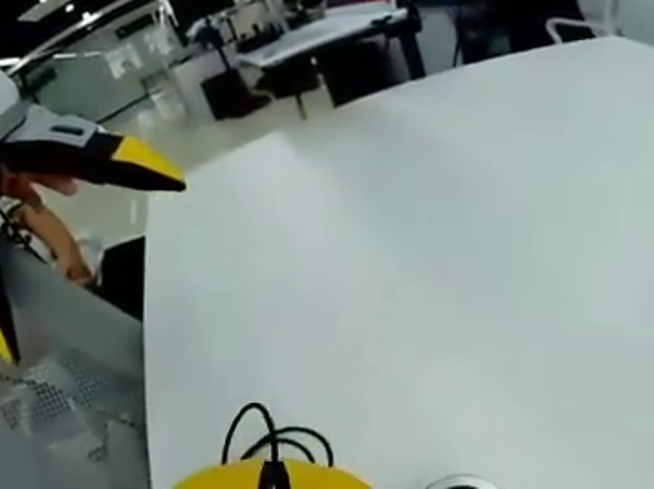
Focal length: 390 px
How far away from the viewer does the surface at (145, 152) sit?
The camera is 0.202 meters from the surface at (145, 152).
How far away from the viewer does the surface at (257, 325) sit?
The camera is 0.247 meters from the surface at (257, 325).
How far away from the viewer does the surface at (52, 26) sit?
The camera is 3.401 meters from the surface at (52, 26).
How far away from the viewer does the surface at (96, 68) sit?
The camera is 3.947 meters from the surface at (96, 68).
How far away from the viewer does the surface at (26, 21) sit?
The camera is 2.925 meters from the surface at (26, 21).
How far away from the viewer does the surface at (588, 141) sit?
The camera is 0.323 meters from the surface at (588, 141).
